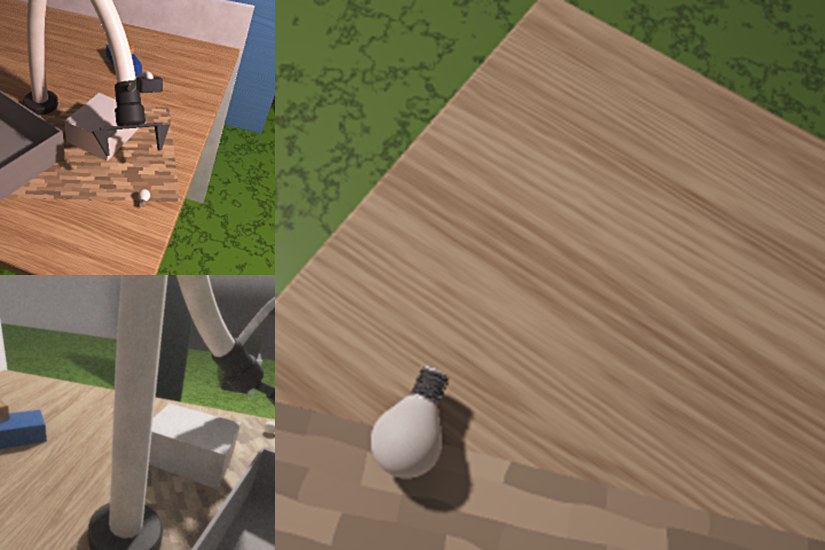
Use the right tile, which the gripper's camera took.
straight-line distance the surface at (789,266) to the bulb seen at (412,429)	181 millimetres
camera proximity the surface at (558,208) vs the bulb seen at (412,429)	The bulb seen at (412,429)
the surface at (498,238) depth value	278 millimetres
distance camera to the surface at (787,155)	331 millimetres
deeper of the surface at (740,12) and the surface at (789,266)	The surface at (740,12)
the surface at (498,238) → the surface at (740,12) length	1532 millimetres
